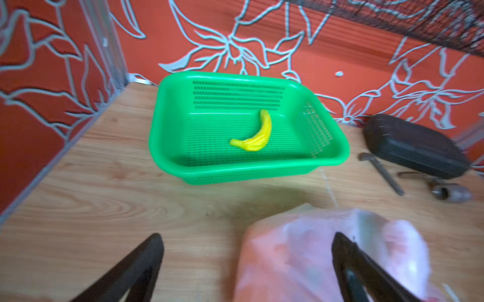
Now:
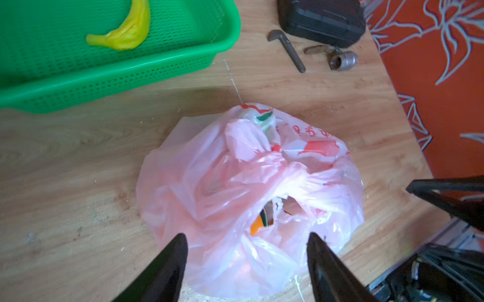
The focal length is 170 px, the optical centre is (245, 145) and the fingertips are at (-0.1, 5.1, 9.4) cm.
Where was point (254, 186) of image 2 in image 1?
out of view
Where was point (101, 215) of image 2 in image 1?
[202, 296]
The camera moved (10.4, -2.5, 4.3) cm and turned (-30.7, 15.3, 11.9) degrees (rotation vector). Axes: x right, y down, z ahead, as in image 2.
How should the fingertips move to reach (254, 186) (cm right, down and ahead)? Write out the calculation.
Same point in image 1: out of view, so can't triangulate
Depth ≈ 15.3 cm
Right of the camera ≈ 0.8 cm
Down from the camera ≈ 3.5 cm
Offset = (right, down, depth) - fingertips = (0.8, 3.5, 15.3) - (-0.1, 5.1, 9.4) = (0.9, -1.6, 5.9) cm
Between the fingers? no
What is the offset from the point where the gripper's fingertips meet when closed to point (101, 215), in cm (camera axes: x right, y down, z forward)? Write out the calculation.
Same point in image 1: (202, 296)
Lens distortion: small
Corrected for the turn = (202, 296) rotated by (30.7, -15.3, -11.9) degrees = (186, 191)
Disparity in x = 186 - 101 = 85 px
Pixels from centre = 186 - 245 = -59 px
Depth = (focal length · move right - pixels from centre · move ahead) / disparity = (170 · 10.4 - (-59) · 4.3) / 85 = (1768 - (-253.7)) / 85 = 2021.7 / 85 = 23.8 cm
Right of the camera ≈ -20.3 cm
Down from the camera ≈ 9.2 cm
Offset = (right, down, depth) - fingertips = (-20.3, 9.2, 23.8) - (-0.1, 5.1, 9.4) = (-20.2, 4.1, 14.4) cm
Between the fingers? no
